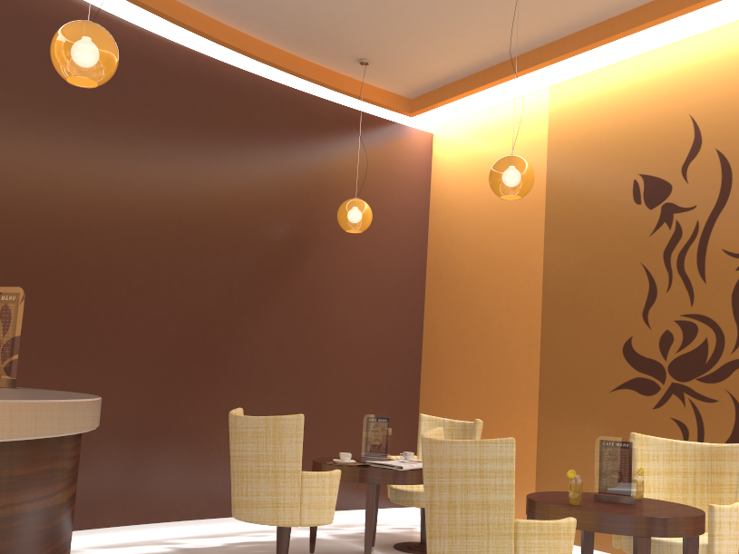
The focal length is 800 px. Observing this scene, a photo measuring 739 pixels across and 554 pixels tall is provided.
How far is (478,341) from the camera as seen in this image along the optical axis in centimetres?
725

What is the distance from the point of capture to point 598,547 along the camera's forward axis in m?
5.94

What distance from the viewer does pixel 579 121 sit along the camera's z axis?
664cm

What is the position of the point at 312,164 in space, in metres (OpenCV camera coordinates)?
(-0.51, -1.01, 7.24)

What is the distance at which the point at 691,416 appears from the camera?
18.0 ft

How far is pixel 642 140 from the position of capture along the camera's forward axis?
6.12m

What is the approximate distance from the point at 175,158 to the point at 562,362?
3463 millimetres

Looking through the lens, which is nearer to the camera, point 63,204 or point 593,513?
point 593,513

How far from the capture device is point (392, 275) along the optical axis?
772 centimetres

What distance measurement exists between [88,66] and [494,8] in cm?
333

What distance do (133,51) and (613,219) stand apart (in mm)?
3859

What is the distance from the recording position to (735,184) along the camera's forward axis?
546 centimetres

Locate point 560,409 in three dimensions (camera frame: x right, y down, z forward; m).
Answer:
(1.53, 1.06, 6.40)

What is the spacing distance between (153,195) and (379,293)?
2.41 m

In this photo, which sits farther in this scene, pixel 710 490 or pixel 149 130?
pixel 149 130

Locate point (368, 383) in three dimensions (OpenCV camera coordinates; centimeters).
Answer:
(-1, 99, 745)

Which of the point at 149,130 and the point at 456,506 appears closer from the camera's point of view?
the point at 456,506

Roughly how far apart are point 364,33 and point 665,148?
2.48 meters

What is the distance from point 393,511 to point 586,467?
7.29 ft

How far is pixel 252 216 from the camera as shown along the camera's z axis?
6.78m

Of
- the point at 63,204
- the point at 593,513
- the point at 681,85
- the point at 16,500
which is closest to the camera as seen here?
the point at 16,500

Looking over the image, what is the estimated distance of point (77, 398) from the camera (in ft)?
7.91

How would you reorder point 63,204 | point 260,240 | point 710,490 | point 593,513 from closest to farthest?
1. point 593,513
2. point 710,490
3. point 63,204
4. point 260,240
